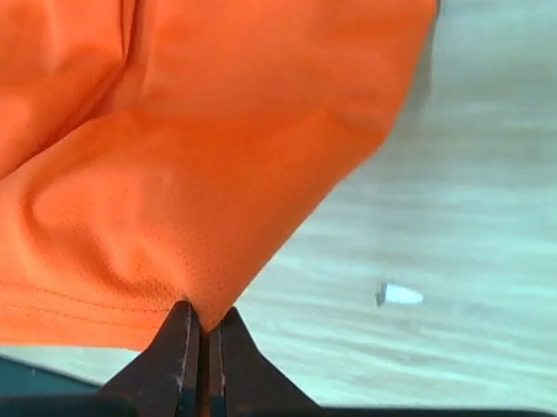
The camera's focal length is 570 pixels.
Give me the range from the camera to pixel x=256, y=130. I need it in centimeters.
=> 19.8 cm.
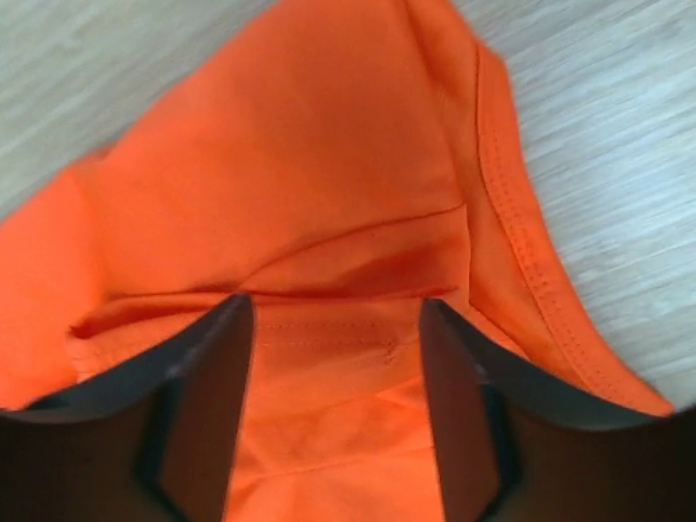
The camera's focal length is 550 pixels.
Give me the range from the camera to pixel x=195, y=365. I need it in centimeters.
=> 9.3 cm.
